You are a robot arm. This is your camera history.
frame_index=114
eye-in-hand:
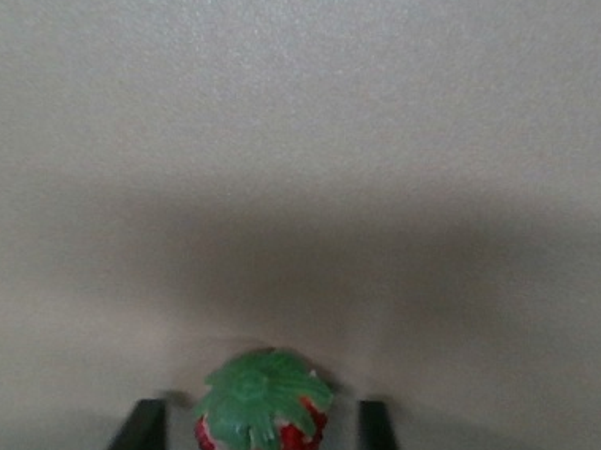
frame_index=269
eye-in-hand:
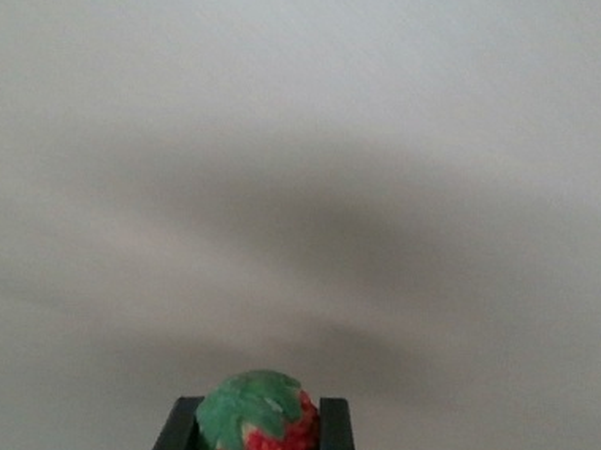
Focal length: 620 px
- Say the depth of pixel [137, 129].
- Roughly 23.2 cm.
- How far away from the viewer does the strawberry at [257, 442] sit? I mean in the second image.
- Roughly 13.6 cm.
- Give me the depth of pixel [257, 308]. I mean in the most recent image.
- Roughly 24.7 cm.
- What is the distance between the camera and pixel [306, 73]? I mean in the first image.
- Roughly 14.2 cm.
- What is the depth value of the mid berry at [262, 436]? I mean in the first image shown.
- Roughly 13.9 cm.
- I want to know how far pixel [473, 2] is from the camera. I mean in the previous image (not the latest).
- Roughly 13.6 cm.
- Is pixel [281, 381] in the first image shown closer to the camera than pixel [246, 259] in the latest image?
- Yes.
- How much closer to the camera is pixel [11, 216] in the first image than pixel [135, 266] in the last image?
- 9.3 cm.
